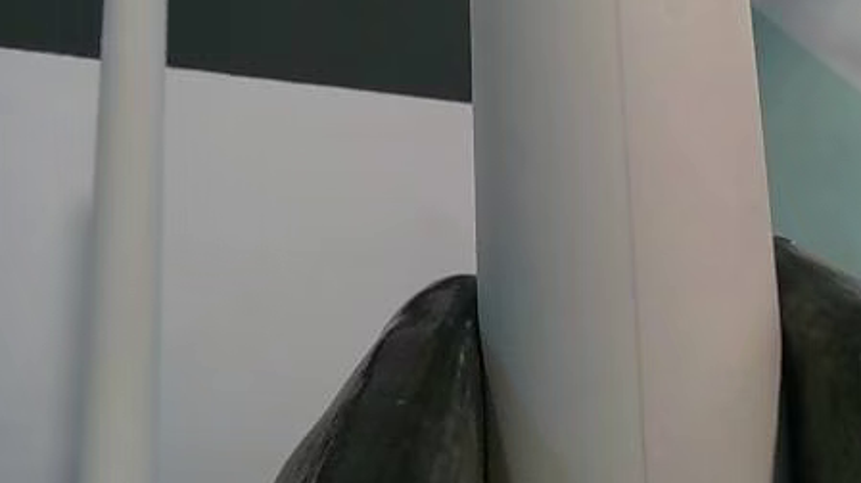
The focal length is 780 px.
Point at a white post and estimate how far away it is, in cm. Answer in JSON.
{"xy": [633, 332], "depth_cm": 7.2}
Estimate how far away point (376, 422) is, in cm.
6.4
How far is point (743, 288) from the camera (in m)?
0.076
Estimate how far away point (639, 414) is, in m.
0.071
